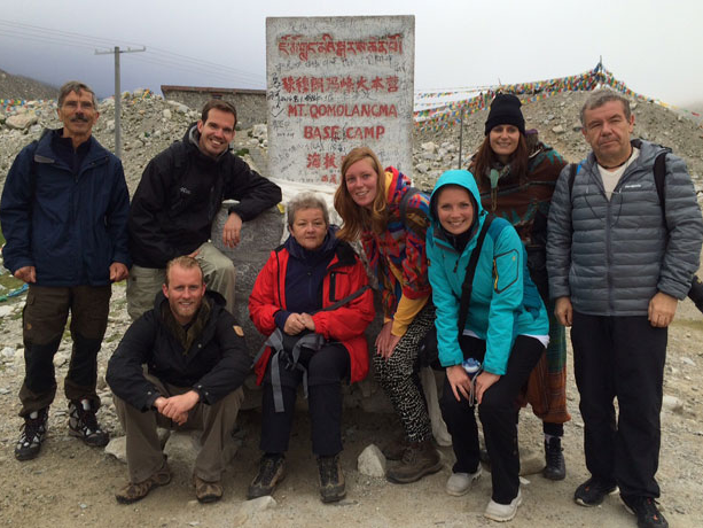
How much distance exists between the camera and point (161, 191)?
3.91 m

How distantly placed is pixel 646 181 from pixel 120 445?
12.5 ft

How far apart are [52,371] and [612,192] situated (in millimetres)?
3884

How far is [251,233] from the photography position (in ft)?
14.5

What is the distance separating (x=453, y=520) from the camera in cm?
320

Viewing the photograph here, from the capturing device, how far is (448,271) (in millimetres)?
3312

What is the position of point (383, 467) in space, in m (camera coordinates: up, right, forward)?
(-1.37, 0.22, 3.79)

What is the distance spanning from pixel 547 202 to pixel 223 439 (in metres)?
2.51

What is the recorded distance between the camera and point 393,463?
3.88 m

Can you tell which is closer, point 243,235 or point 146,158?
point 243,235

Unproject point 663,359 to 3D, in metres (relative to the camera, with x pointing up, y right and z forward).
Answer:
(-0.52, 1.70, 3.05)

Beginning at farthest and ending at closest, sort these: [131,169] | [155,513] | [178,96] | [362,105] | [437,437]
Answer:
[178,96] > [131,169] > [362,105] > [437,437] > [155,513]

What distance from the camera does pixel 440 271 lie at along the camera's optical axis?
3.34 metres

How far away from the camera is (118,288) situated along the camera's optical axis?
938 centimetres

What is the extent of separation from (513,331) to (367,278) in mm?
1062

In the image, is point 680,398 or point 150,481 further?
point 680,398

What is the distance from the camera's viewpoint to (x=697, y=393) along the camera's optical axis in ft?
19.9

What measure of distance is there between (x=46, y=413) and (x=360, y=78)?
398 centimetres

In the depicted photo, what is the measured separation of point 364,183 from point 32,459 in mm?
3064

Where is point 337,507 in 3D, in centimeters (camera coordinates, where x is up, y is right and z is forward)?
(-148, -8, 341)

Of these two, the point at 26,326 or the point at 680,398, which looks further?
the point at 680,398

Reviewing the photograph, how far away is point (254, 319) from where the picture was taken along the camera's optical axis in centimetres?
375

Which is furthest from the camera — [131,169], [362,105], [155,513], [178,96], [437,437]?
[178,96]
